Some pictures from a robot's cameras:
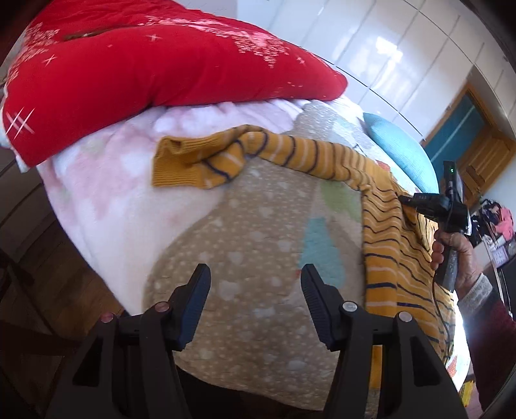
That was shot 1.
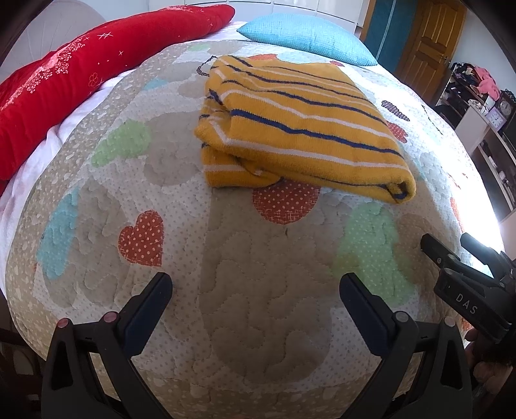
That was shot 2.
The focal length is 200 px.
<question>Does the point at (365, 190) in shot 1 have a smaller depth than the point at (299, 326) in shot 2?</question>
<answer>No.</answer>
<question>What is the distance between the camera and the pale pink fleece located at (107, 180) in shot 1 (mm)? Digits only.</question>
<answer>148</answer>
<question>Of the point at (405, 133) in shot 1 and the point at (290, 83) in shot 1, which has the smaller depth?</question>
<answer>point at (290, 83) in shot 1</answer>
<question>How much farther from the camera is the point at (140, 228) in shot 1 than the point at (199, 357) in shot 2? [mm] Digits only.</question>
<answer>50</answer>
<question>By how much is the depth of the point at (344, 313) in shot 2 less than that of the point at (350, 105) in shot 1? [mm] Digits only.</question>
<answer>919</answer>
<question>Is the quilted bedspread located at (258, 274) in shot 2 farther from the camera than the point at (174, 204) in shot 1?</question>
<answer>No.</answer>
